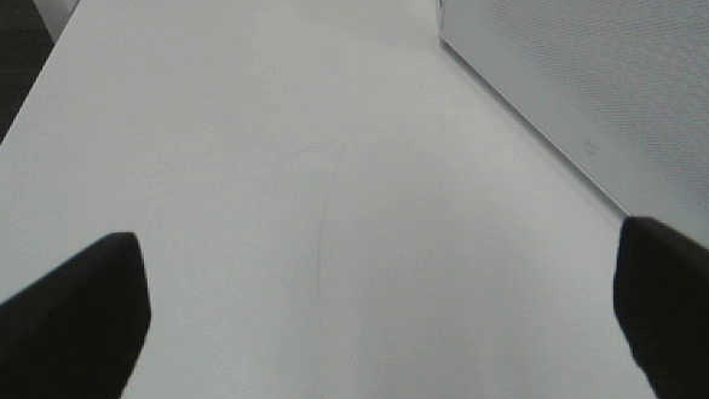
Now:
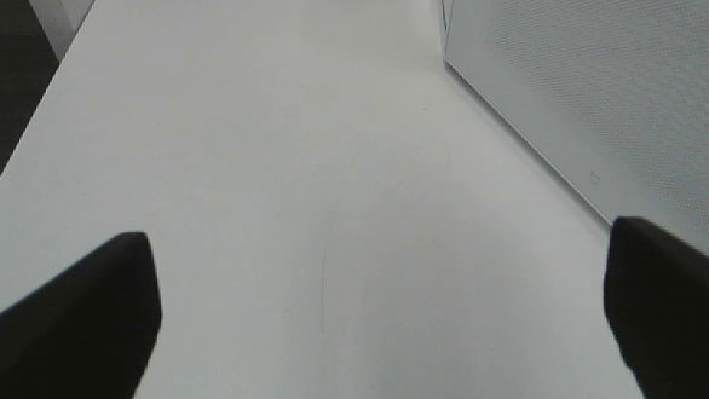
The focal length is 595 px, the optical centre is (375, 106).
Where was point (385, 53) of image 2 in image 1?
[380, 32]
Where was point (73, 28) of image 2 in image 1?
[68, 9]
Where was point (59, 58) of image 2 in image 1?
[54, 40]
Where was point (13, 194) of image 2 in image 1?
[9, 170]
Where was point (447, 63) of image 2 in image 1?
[443, 41]
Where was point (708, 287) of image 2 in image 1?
on the gripper
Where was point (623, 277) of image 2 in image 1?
on the gripper
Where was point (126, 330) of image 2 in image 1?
on the gripper
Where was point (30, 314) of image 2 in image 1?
on the gripper
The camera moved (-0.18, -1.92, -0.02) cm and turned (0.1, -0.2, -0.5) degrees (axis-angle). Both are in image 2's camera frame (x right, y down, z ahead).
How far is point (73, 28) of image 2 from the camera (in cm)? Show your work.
Same point in image 1: (68, 9)
Lens distortion: small
With the camera's turn undone = (68, 9) rotated by (-0.1, 0.2, 0.5) degrees = (72, 8)
Disparity in y = 8 − 28 = -20 px
Pixels from centre = 8 − 106 = -98 px
Depth = (focal length × move down − pixels from centre × move ahead) / disparity = (595 × (-1.92) − (-98) × (-0.02)) / (-20) = (-1142.4 − 1.96) / (-20) = -1144.36 / (-20) = 57.2 cm
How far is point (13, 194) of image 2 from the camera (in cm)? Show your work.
Same point in image 1: (9, 170)
Lens distortion: small
With the camera's turn undone = (9, 170) rotated by (-0.1, 0.2, 0.5) degrees = (11, 168)
Disparity in y = 168 − 194 = -26 px
Pixels from centre = 168 − 106 = 62 px
Depth = (focal length × move down − pixels from centre × move ahead) / disparity = (595 × (-1.92) − 62 × (-0.02)) / (-26) = (-1142.4 − (-1.24)) / (-26) = -1141.16 / (-26) = 43.9 cm
